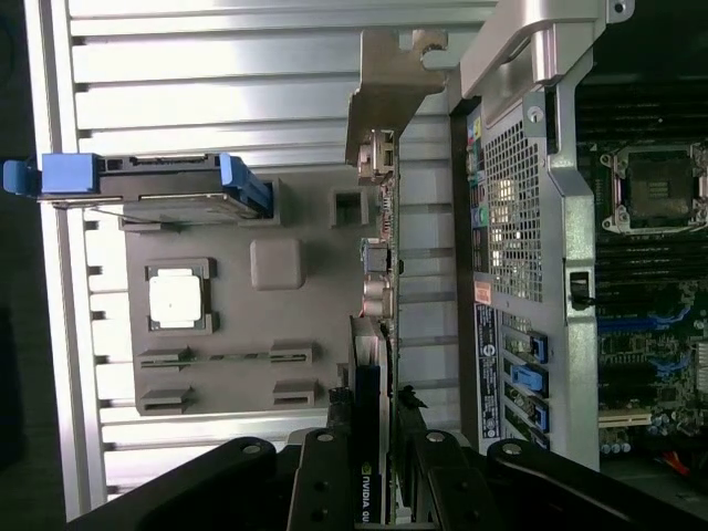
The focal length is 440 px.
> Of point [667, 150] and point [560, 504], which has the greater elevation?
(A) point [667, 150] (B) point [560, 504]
B
